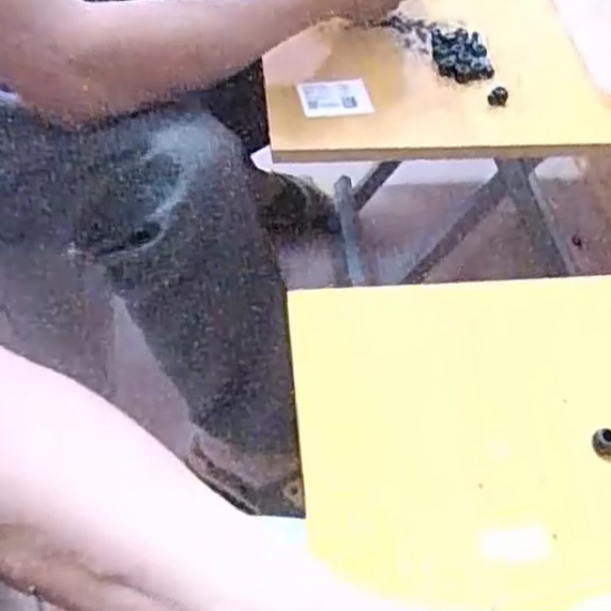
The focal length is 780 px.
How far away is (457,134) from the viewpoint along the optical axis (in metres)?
0.626

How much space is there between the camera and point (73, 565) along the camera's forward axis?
338mm

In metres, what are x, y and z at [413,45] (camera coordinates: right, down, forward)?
(0.103, -0.248, 0.724)

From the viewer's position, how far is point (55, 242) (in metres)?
0.675

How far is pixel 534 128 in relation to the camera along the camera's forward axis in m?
0.641

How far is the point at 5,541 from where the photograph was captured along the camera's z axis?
1.140ft

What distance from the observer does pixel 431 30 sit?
28.64 inches

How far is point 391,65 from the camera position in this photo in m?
0.715

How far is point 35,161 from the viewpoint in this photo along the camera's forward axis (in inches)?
25.18

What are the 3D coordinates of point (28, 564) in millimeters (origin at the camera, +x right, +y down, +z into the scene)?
(-111, 105, 347)

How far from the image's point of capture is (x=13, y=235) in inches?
26.70

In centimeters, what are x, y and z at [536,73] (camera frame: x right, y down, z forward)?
(21.7, -21.9, 70.2)

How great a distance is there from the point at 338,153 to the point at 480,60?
0.613ft

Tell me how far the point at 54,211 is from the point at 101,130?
0.294 ft
